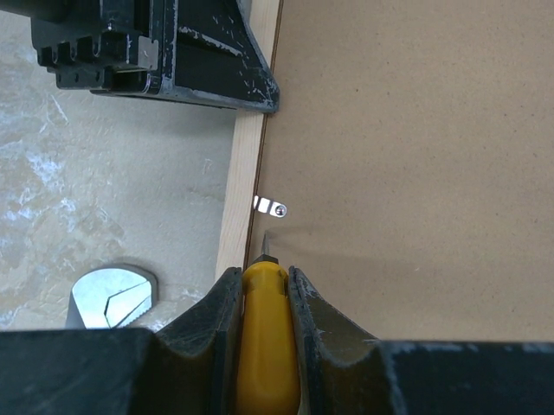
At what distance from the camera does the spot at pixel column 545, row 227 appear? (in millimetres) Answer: Approximately 195 mm.
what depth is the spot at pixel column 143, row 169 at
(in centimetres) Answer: Approximately 22.6 cm.
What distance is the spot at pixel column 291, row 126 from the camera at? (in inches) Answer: Approximately 8.2 in.
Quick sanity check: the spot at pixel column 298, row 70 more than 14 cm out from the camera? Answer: Yes.
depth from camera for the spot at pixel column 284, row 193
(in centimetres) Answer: Approximately 20.9 cm.
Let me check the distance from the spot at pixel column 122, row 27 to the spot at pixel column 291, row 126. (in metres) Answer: Approximately 0.110 m.
